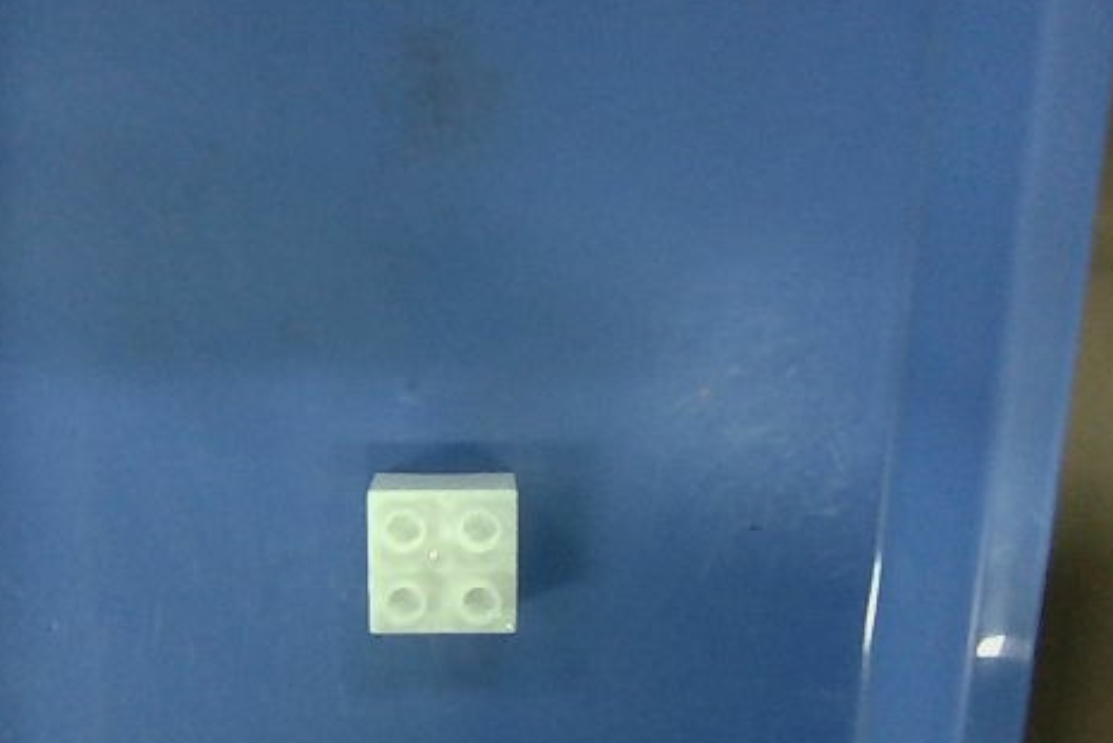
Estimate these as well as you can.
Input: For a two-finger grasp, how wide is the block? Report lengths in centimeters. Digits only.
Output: 3.2
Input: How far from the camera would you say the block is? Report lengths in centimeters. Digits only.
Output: 24.2
